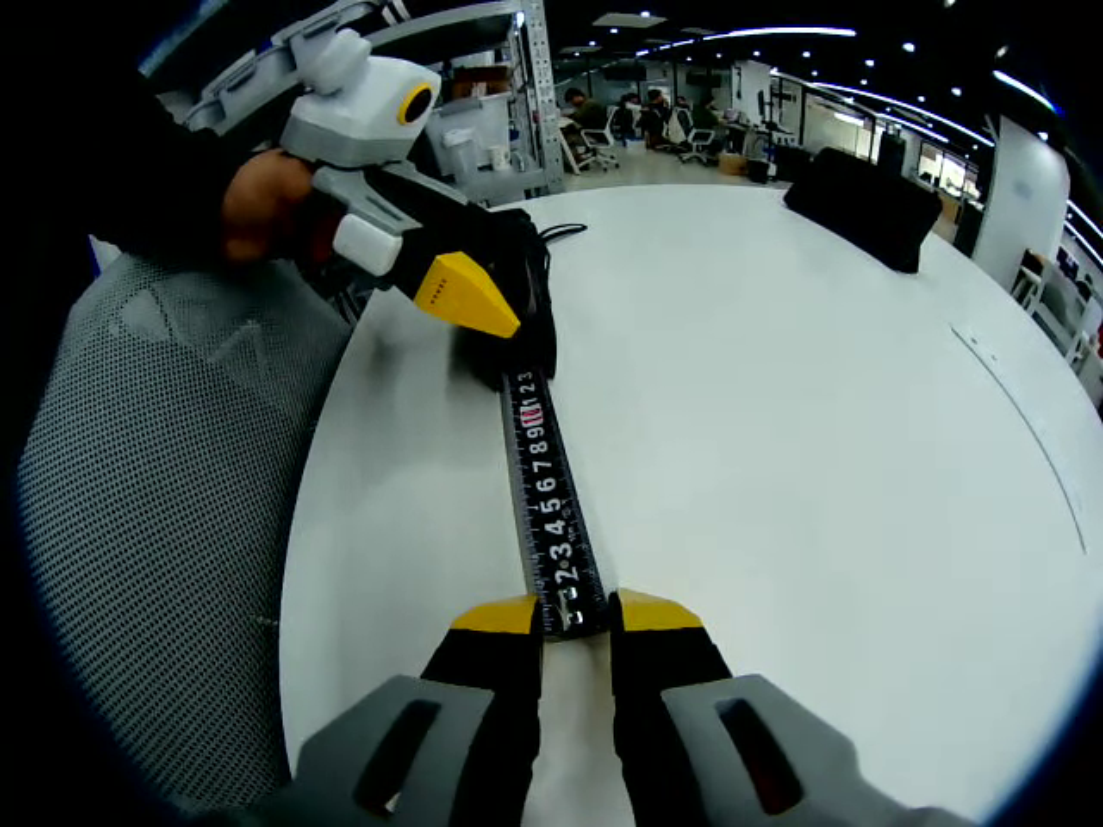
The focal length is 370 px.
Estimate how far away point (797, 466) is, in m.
0.151
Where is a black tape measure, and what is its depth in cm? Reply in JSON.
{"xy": [560, 567], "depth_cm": 12.0}
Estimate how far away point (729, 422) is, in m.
0.172
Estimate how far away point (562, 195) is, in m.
0.477
